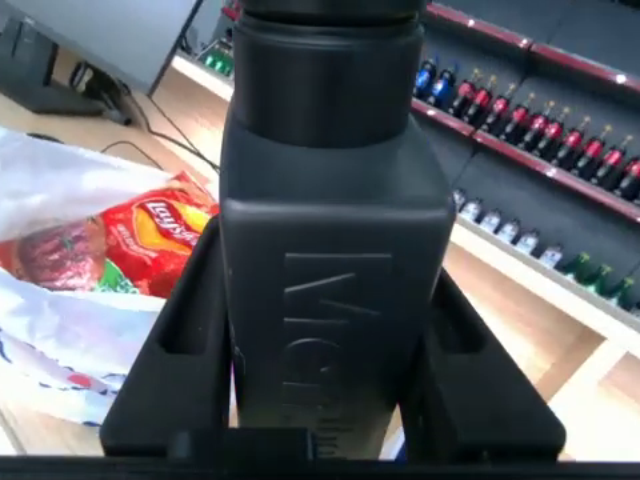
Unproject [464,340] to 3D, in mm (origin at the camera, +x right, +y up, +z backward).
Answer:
(28, -20, -89)

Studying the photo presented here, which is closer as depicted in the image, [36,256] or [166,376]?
[166,376]

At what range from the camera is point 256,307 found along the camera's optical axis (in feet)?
0.232

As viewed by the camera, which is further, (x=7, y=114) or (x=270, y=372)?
(x=7, y=114)

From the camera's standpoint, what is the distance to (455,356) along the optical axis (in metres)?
0.081

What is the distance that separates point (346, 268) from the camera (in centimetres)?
6.7

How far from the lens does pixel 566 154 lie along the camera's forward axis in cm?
165.1

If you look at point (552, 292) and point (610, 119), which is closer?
point (552, 292)

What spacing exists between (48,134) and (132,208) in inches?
15.41

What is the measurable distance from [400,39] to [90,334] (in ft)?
0.709

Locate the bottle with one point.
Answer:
(466, 98)

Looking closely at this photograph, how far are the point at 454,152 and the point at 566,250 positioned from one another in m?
0.599

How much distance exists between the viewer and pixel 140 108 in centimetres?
82.2

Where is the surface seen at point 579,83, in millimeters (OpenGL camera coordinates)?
(1055, 643, -1915)

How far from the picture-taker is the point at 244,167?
2.56 inches

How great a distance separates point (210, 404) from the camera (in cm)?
6.7

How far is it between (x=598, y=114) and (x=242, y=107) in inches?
84.95

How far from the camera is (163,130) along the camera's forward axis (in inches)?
31.67
